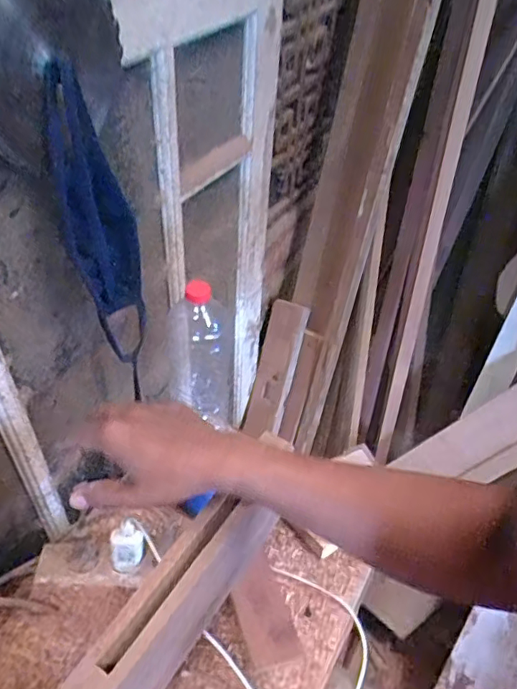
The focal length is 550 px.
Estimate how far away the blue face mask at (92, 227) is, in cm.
58.7
